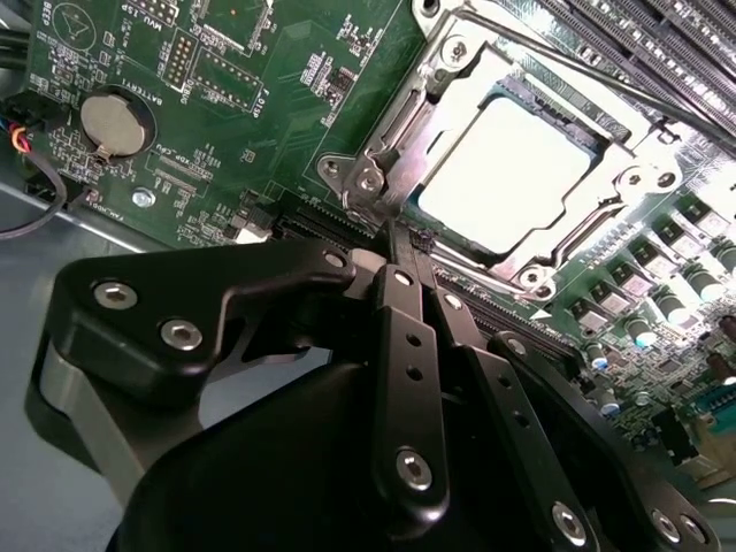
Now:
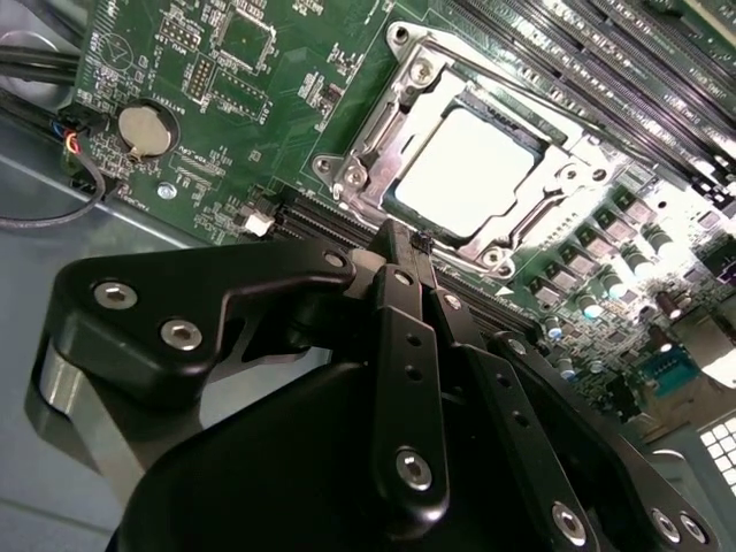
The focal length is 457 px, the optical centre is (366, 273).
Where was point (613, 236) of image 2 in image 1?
[678, 252]
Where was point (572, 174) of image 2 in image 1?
[634, 178]
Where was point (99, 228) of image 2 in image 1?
[63, 242]
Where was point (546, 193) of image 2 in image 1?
[601, 202]
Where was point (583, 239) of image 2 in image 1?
[640, 256]
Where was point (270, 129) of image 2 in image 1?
[266, 123]
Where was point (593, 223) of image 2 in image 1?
[653, 237]
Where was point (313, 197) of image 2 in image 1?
[318, 205]
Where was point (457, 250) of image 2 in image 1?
[489, 268]
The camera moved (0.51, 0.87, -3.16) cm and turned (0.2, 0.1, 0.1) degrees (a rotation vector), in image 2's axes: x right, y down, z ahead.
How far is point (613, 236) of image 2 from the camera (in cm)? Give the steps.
Match in image 1: (678, 252)
Lens distortion: small
Without the rotation = (678, 252) rotated by (-0.2, -0.1, -0.1) degrees = (677, 253)
Parallax in x = 677 − 613 = 64 px
Pixels from centre = 677 − 366 = 311 px
Depth = (focal length × move right − pixels from centre × move ahead) / parallax = (457 × 0.51 − 311 × (-3.16)) / 64 = (233.07 − (-982.76)) / 64 = 1215.83 / 64 = 19.0 cm
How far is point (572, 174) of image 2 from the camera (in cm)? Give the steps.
Match in image 1: (634, 178)
Lens distortion: small
Without the rotation = (634, 178) rotated by (-0.2, -0.1, -0.1) degrees = (633, 179)
Parallax in x = 633 − 572 = 61 px
Pixels from centre = 633 − 366 = 267 px
Depth = (focal length × move right − pixels from centre × move ahead) / parallax = (457 × 0.51 − 267 × (-3.16)) / 61 = (233.07 − (-843.72)) / 61 = 1076.79 / 61 = 17.7 cm
